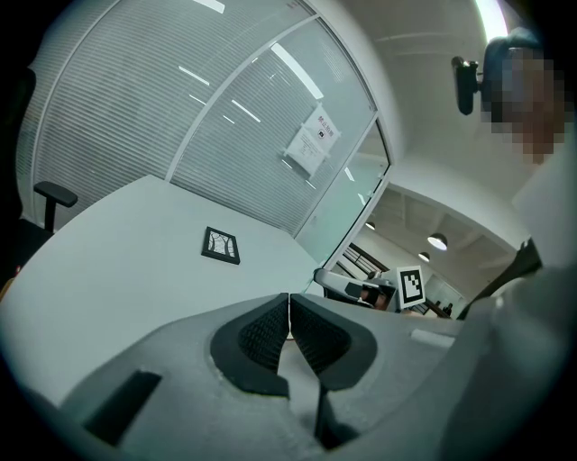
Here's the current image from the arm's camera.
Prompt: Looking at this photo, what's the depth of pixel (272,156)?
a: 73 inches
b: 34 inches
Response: b: 34 inches

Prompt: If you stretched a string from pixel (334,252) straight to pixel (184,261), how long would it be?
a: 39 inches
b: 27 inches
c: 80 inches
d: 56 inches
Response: c: 80 inches

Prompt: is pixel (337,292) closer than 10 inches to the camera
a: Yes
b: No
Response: a: Yes

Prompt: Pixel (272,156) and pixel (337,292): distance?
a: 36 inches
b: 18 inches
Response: a: 36 inches

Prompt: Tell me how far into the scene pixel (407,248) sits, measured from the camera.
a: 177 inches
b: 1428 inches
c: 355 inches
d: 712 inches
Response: a: 177 inches

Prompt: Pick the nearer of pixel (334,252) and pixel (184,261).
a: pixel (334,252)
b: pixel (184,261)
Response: b: pixel (184,261)

